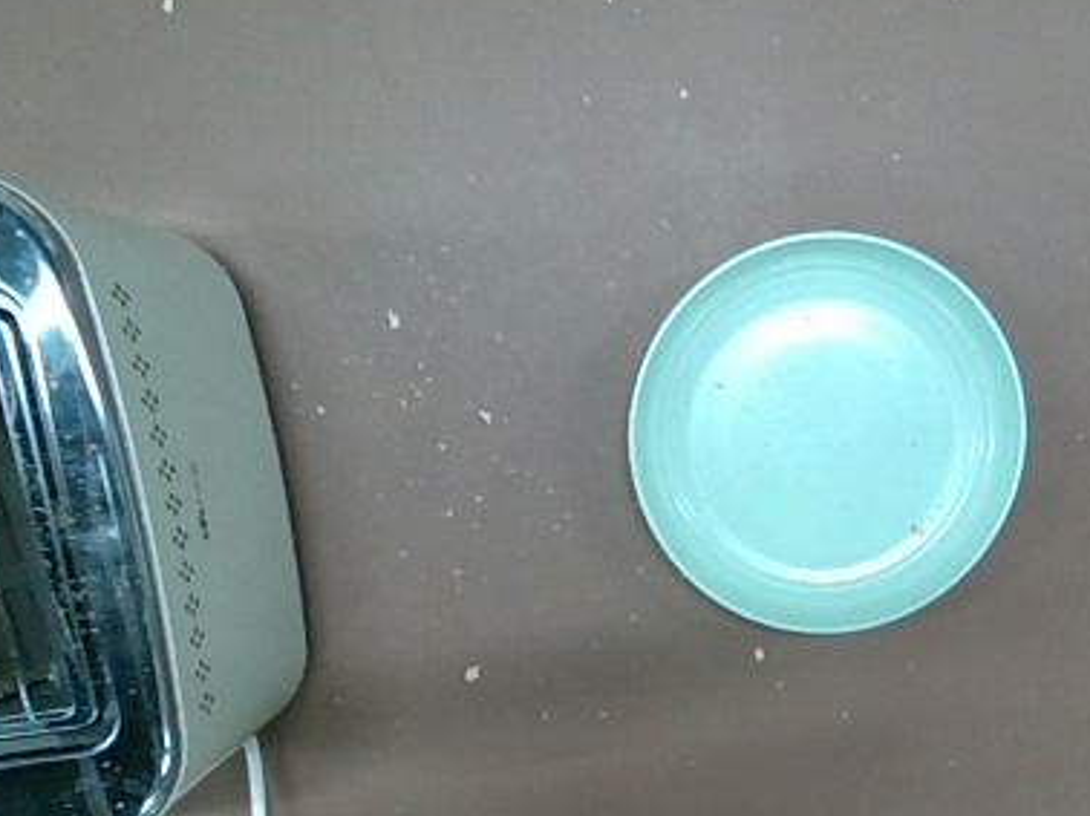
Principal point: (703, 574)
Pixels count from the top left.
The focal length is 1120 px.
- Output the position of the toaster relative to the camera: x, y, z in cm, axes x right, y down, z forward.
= (-22.5, -7.3, 37.8)
